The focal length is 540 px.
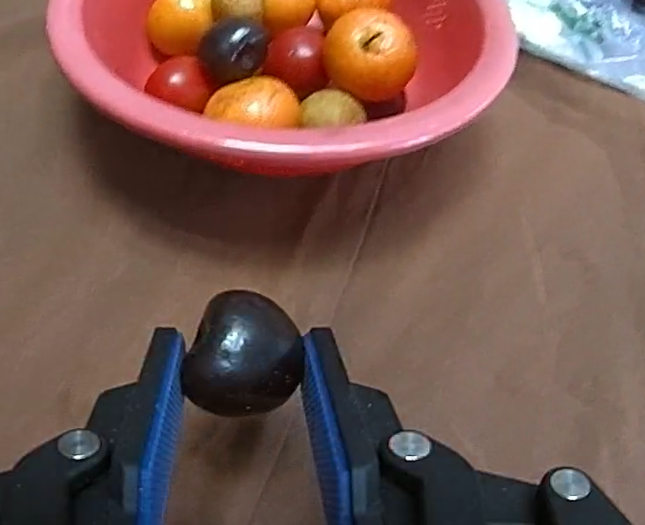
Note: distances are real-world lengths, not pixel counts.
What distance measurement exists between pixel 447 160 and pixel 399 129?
0.08 metres

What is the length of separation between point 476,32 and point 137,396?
0.637 ft

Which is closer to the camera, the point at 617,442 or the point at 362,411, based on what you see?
the point at 362,411

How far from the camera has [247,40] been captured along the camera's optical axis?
195 mm

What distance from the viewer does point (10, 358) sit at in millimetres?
167

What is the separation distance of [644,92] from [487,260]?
121 millimetres

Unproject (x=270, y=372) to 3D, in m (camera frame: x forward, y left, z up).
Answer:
(0.115, 0.011, -0.024)

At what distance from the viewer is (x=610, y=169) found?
248 mm

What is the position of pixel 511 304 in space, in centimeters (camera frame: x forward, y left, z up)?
(20.4, -7.5, -1.8)

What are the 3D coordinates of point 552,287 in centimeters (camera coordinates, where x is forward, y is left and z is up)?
(20.9, -9.5, -1.2)

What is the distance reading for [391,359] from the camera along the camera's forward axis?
18.7cm

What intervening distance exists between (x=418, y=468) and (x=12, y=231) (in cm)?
18.2

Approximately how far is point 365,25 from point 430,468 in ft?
0.57

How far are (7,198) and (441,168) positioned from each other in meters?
0.19

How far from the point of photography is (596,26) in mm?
235

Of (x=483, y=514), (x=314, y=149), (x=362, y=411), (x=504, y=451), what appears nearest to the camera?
(x=483, y=514)

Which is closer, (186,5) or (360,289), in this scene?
(360,289)

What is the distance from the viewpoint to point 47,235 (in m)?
0.19

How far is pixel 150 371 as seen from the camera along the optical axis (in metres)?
0.10

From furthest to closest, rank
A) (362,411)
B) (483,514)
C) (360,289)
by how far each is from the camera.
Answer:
(360,289) > (362,411) > (483,514)

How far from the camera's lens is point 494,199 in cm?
22.8

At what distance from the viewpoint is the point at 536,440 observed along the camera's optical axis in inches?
7.00

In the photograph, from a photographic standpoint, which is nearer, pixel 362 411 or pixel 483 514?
pixel 483 514
